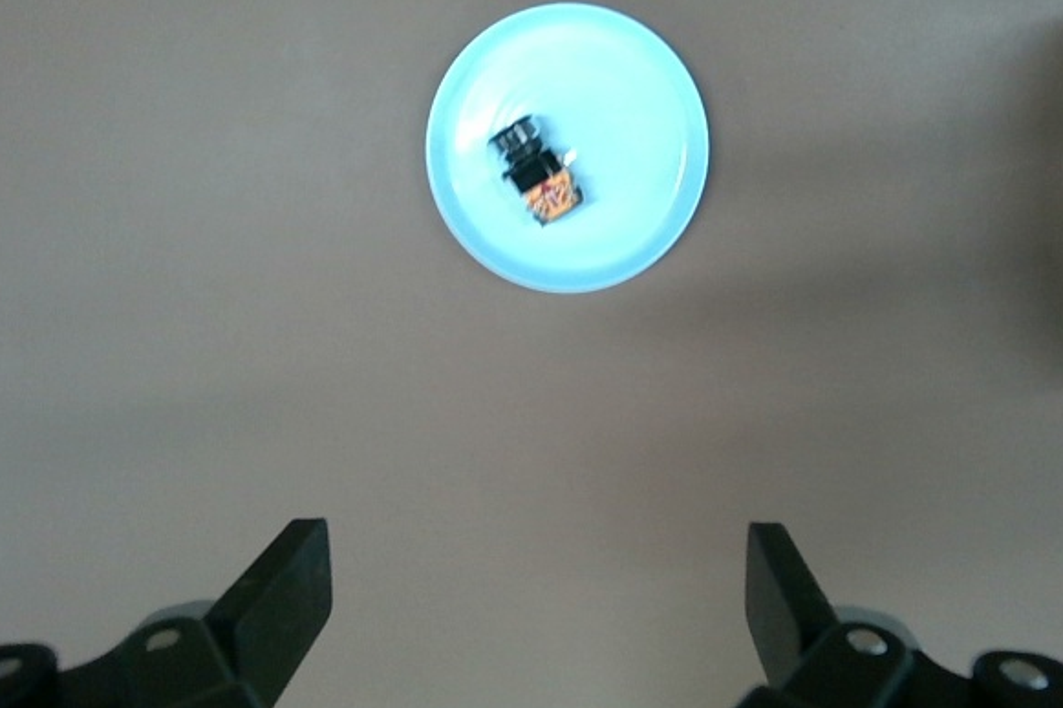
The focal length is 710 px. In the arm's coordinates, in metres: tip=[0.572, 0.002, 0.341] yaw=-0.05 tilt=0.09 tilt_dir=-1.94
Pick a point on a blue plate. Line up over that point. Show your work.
Blue plate: at (615, 101)
Where the gripper would land: (581, 298)
Offset right in the picture: about 0.025 m
Offset up in the picture: about 0.133 m
Picture right, in the arm's axes = (cos(yaw), sin(yaw)) = (cos(-0.05), sin(-0.05)) = (0.999, -0.050)
Picture up, in the arm's axes = (-sin(yaw), cos(yaw)) = (0.050, 0.999)
Move = offset right * picture right + offset up * picture up = 0.025 * (0.999, -0.050) + 0.133 * (0.050, 0.999) = (0.032, 0.132) m
New position = tip + move = (0.572, 0.002) + (0.032, 0.132) = (0.604, 0.134) m
Length of the move = sqrt(0.032^2 + 0.132^2) = 0.136 m
Lined up before moving (within 0.02 m)? 0.136 >= 0.02, so no
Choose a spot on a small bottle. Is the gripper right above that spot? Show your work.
Small bottle: at (536, 174)
Where the gripper would land: (581, 298)
Offset right in the picture: about -0.025 m
Offset up in the picture: about 0.087 m
Picture right, in the arm's axes = (cos(yaw), sin(yaw)) = (cos(-0.05), sin(-0.05)) = (0.999, -0.050)
Picture up, in the arm's axes = (-sin(yaw), cos(yaw)) = (0.050, 0.999)
Move = offset right * picture right + offset up * picture up = -0.025 * (0.999, -0.050) + 0.087 * (0.050, 0.999) = (-0.021, 0.088) m
New position = tip + move = (0.572, 0.002) + (-0.021, 0.088) = (0.551, 0.090) m
Length of the move = sqrt((-0.021)^2 + 0.088^2) = 0.090 m
Lined up (within 0.02 m)? 0.090 >= 0.02, so no
